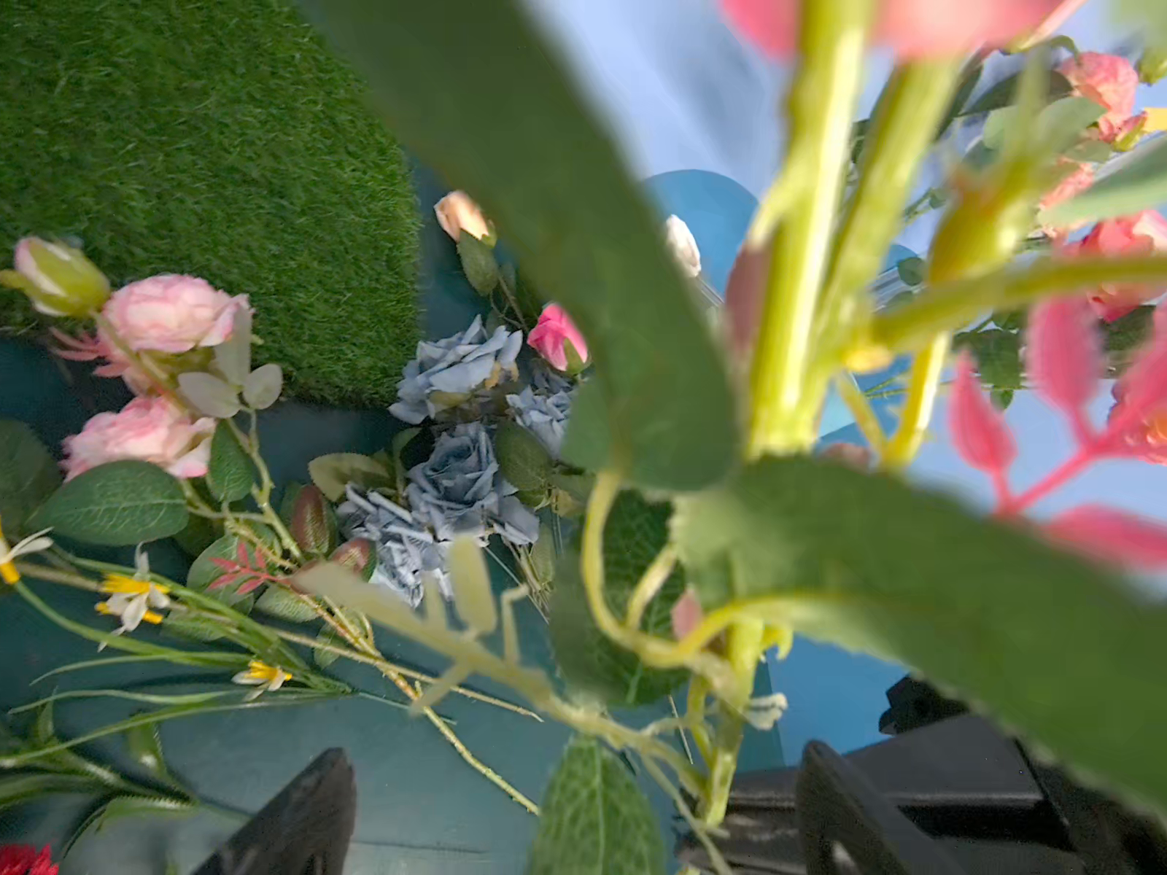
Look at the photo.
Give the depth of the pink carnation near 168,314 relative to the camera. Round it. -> Maybe 22 centimeters.
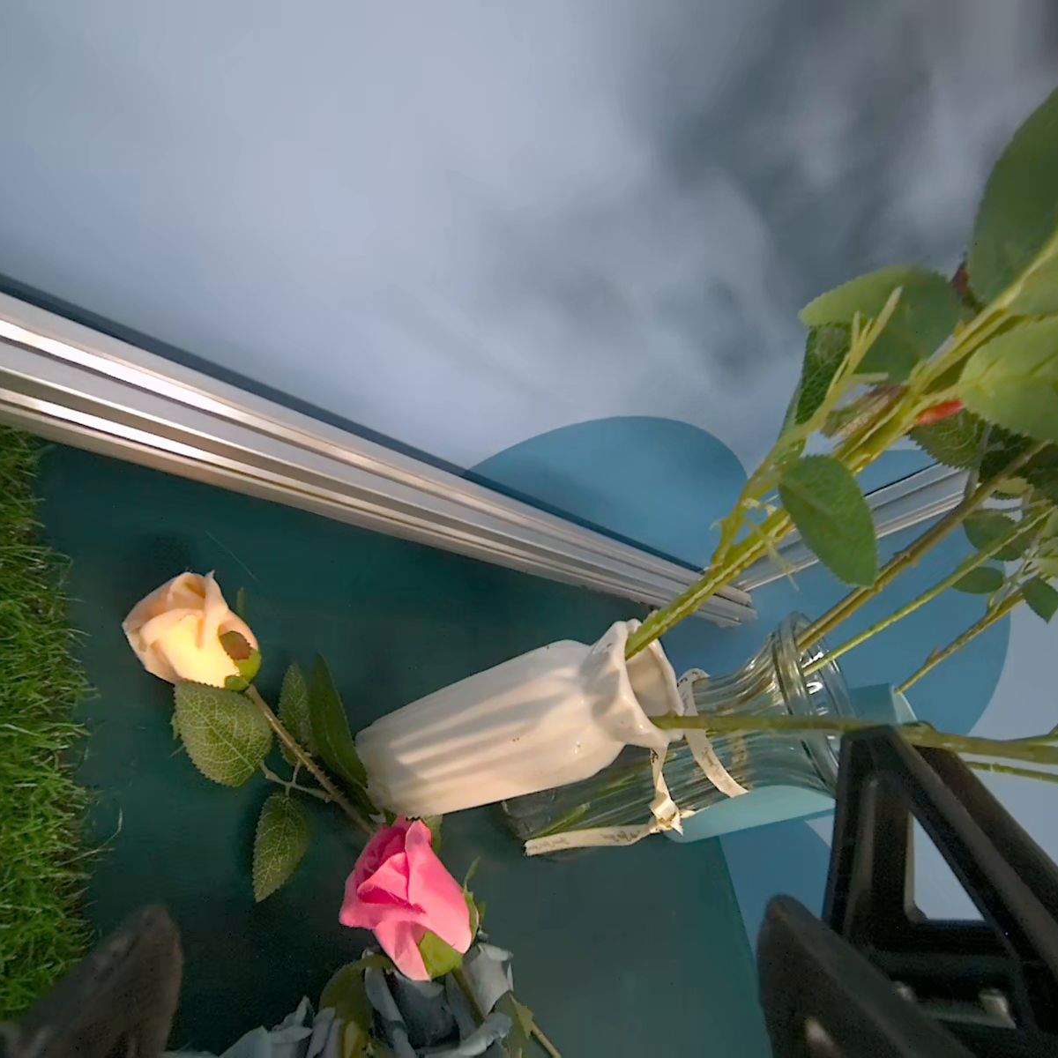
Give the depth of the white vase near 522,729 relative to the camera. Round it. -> Maybe 25 centimeters.
